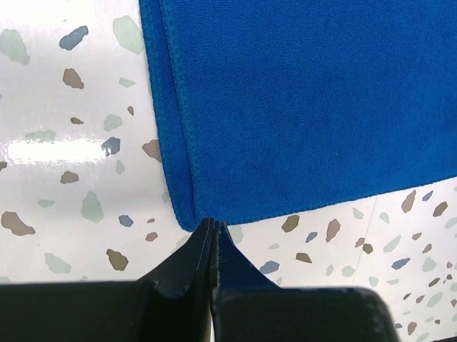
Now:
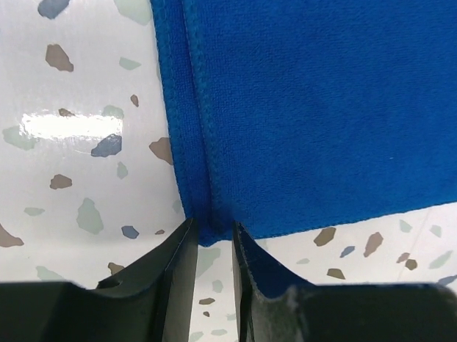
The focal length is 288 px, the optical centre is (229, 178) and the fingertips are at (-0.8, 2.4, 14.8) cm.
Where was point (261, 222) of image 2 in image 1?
[235, 209]
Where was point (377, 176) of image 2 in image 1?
[327, 169]
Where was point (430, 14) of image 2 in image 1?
[351, 44]
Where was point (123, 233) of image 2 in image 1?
[120, 221]
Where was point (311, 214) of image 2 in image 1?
[276, 202]
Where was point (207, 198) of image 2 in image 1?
[190, 189]
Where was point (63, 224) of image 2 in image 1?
[69, 214]
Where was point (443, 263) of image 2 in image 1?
[394, 247]
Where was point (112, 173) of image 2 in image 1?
[111, 169]
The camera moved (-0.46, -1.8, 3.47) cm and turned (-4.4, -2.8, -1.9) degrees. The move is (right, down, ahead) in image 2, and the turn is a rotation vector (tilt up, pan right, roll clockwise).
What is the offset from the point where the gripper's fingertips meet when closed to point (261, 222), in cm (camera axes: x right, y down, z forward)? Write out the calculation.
Same point in image 1: (235, 209)
Lens distortion: small
Without the rotation = (235, 209) rotated by (4.4, 2.8, 1.9) degrees = (248, 187)
Disparity in y = 187 − 222 = -35 px
Pixels from centre = 187 − 178 = 9 px
Depth = (focal length × move down − pixels from centre × move ahead) ÷ disparity = (288 × (-1.8) − 9 × 3.47) ÷ (-35) = (-518.4 − 31.23) ÷ (-35) = -549.63 ÷ (-35) = 15.7 cm
Right of the camera = (x − centre x) × depth ÷ focal length = (261 − 229) × 15.7 ÷ 288 = 1.7 cm
Down from the camera = (y − centre y) × depth ÷ focal length = (222 − 178) × 15.7 ÷ 288 = 2.4 cm
From the fingertips = (right, down, depth) − fingertips = (1.7, 2.4, 15.7) − (-0.8, 2.4, 14.8) = (2.5, 0.0, 0.9) cm
Between the fingers? maybe
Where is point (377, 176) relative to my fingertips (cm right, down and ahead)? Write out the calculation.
Same point in image 1: (327, 169)
Lens distortion: small
Without the rotation = (327, 169) rotated by (4.4, 2.8, 1.9) degrees = (344, 150)
Disparity in x = 344 − 377 = -33 px
Pixels from centre = 344 − 229 = 115 px
Depth = (focal length × move right − pixels from centre × move ahead) ÷ disparity = (288 × (-0.46) − 115 × 3.47) ÷ (-33) = (-132.48 − 399.05) ÷ (-33) = -531.53 ÷ (-33) = 16.1 cm
Right of the camera = (x − centre x) × depth ÷ focal length = (377 − 229) × 16.1 ÷ 288 = 8.3 cm
Down from the camera = (y − centre y) × depth ÷ focal length = (176 − 178) × 16.1 ÷ 288 = -0.1 cm
From the fingertips = (right, down, depth) − fingertips = (8.3, -0.1, 16.1) − (-0.8, 2.4, 14.8) = (9.1, -2.5, 1.3) cm
Between the fingers? no
